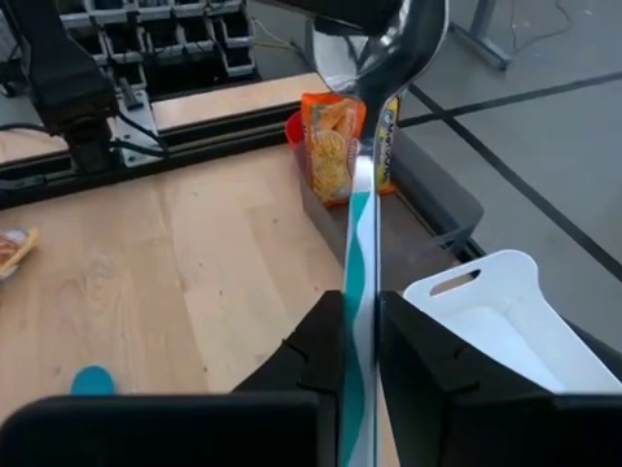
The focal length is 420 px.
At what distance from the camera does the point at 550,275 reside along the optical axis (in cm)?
151.6

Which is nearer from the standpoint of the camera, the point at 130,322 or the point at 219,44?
the point at 130,322

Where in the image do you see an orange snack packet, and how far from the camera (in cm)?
(332, 147), 47.5 cm

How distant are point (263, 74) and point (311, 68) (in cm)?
29.6

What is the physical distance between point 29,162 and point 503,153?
199.2 centimetres

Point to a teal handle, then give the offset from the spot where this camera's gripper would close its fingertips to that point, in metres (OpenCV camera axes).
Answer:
(358,323), offset (-0.001, 0.002, -0.012)

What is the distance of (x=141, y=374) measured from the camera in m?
0.38

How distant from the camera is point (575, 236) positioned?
5.414ft

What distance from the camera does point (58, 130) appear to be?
1.621 ft

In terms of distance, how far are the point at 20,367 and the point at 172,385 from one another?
0.477ft

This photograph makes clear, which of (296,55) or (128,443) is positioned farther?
(296,55)

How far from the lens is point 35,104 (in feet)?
1.49

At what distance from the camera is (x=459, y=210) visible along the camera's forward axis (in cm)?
44.9

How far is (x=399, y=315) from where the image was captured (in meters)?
0.09

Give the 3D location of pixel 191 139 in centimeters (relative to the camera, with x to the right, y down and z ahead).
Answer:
(-17.3, -13.6, 61.1)

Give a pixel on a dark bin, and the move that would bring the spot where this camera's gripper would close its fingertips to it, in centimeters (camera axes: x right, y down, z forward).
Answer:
(421, 182), offset (12.0, -8.1, 39.2)

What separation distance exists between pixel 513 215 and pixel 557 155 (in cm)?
56.2

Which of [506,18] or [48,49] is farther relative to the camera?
[506,18]

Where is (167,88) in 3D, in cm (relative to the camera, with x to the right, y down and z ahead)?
(-71.1, -71.8, 209.5)

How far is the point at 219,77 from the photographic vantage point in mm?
2165
